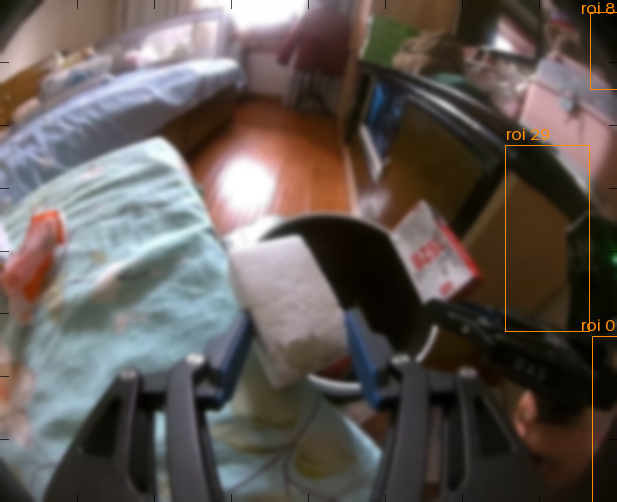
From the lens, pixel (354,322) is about 10.3 cm away.
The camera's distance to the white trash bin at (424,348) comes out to 17.7 cm.
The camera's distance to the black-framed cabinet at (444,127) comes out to 30.1 cm.
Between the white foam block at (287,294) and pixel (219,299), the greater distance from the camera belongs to pixel (219,299).
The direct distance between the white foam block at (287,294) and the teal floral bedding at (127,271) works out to 12.3 cm.
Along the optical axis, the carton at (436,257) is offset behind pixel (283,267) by 3.0 cm.
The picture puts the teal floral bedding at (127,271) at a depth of 14.3 cm.
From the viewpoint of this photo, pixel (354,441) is 10.4 cm away.
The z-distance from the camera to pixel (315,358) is 10.5 cm.
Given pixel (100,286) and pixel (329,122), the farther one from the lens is pixel (329,122).
